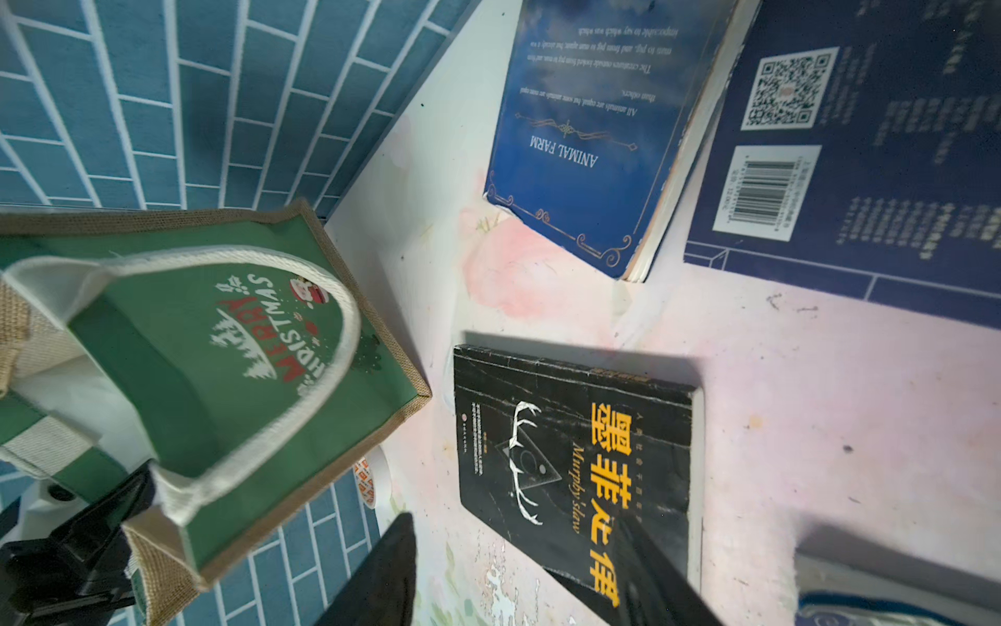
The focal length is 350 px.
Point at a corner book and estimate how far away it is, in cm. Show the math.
Location: (582, 444)
Endpoints: (572, 593), (580, 365)
Span in the image = sqrt((580 - 572)**2 + (593 - 365)**2) = 228 px
Actual span ~ 15.4 cm
Depth = focal length * actual span / span in the image = 350 * 15.4 / 228 = 23.6 cm
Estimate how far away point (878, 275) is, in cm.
12.7
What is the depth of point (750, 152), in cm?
15.0
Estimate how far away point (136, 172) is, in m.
0.404
